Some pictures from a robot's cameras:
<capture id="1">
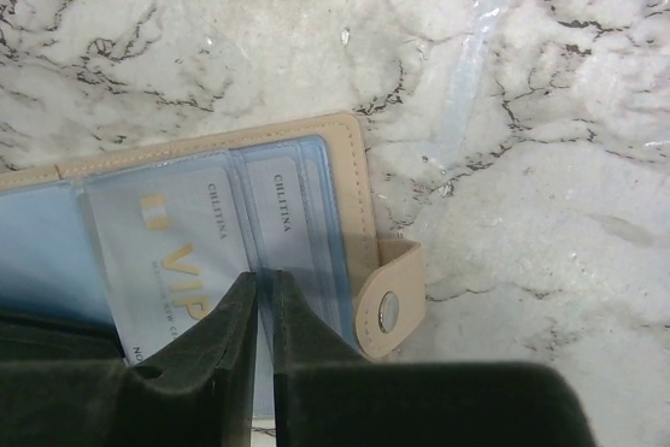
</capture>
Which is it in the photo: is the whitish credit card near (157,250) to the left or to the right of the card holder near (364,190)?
left
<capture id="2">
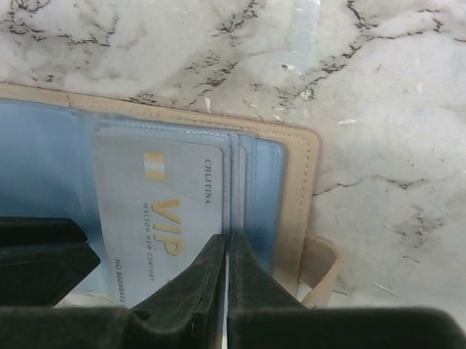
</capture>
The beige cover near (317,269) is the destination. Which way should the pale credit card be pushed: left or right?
right
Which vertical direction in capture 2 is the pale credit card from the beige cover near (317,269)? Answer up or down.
up
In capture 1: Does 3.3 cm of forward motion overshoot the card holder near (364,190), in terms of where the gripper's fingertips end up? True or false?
true
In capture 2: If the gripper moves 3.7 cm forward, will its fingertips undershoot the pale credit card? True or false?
false
